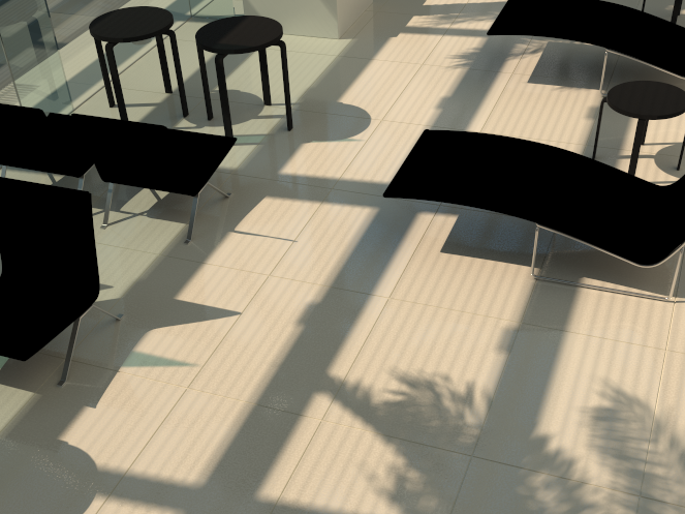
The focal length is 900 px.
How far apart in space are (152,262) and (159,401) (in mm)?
1400

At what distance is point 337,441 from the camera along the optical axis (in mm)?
4629

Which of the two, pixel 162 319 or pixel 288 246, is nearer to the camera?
pixel 162 319

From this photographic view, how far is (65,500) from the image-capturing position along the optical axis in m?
4.36

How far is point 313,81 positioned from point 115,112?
1767 mm

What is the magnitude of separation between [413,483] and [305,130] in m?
3.87

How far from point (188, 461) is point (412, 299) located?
1.80 metres

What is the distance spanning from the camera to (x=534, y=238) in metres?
6.09

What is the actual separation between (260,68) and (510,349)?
3712 mm

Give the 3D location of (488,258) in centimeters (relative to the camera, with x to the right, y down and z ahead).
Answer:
(94, 1, 593)

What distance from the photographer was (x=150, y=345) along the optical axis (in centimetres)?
534

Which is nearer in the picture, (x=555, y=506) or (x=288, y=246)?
(x=555, y=506)

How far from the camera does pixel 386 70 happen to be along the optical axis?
8409 millimetres

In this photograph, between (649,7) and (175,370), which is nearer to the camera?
(175,370)

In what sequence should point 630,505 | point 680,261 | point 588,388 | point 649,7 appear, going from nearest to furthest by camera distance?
point 630,505
point 588,388
point 680,261
point 649,7

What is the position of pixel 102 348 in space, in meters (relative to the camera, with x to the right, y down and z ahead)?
(-1.44, 0.54, 5.34)

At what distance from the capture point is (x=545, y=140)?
7.21 metres

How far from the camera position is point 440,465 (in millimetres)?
4457

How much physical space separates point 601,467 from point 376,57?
5.23 meters

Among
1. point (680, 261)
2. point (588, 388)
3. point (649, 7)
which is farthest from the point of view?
point (649, 7)

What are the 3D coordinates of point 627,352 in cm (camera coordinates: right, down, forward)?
(161, 54, 511)

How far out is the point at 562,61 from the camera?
8.37m

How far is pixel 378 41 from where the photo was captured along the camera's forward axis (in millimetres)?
8963
